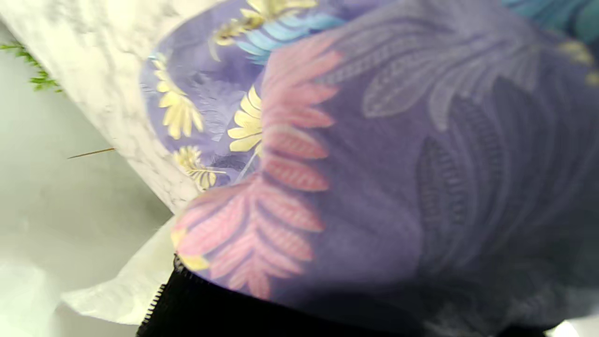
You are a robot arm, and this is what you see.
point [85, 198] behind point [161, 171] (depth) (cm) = 9.4
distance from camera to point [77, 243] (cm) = 53.2
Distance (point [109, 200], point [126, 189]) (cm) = 4.1
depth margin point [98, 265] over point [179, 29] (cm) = 35.9
